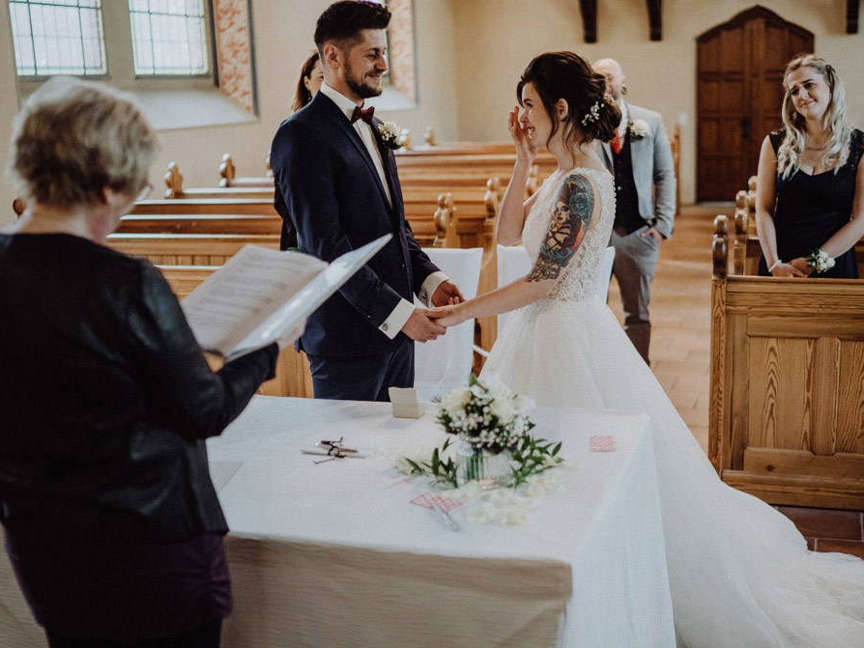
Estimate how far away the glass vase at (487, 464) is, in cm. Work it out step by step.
Edges: (457, 471), (512, 471)
Physical size ≈ 10.1 cm
Size in pixels = 512 - 457 = 55 px
Focal length ≈ 980 px
Depth = focal length · physical size / size in pixels = 980 · 10.1 / 55 = 180.0 cm
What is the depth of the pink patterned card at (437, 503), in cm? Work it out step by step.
Edges: (409, 501), (463, 504)
Physical size ≈ 9.6 cm
Size in pixels = √((463 - 409)² + (504 - 501)²) = 54 px
Depth = focal length · physical size / size in pixels = 980 · 9.6 / 54 = 174.2 cm
